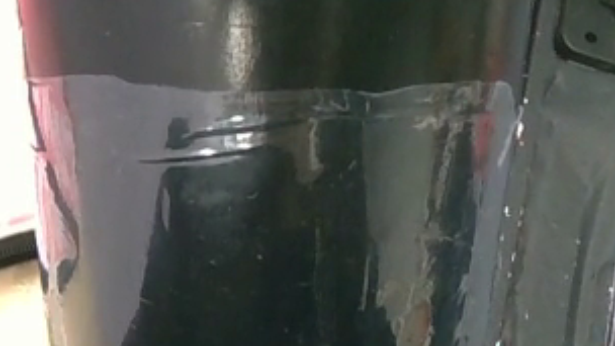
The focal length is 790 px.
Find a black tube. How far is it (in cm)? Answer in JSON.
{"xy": [276, 94], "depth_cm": 7.7}
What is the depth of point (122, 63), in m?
0.078
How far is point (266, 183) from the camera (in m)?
0.080
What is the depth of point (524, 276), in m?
0.358
